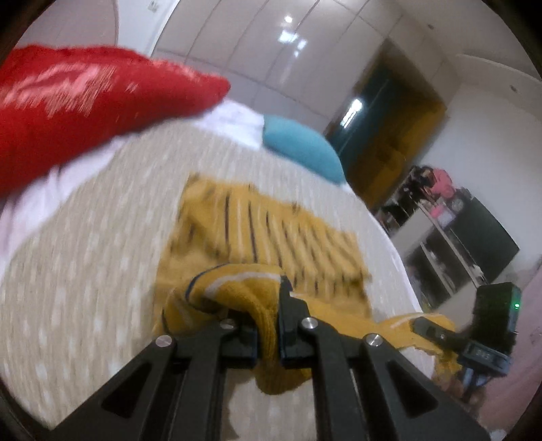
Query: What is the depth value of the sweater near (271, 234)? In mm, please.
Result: It's roughly 354 millimetres from the lens.
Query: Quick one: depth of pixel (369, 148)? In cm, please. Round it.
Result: Roughly 262 centimetres.
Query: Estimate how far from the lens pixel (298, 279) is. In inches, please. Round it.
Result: The depth is 12 inches.
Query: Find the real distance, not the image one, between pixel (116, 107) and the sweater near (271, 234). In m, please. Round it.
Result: Straight line: 0.41 metres.
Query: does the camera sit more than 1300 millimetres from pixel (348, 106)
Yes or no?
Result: Yes.
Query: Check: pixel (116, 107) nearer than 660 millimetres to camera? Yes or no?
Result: Yes.
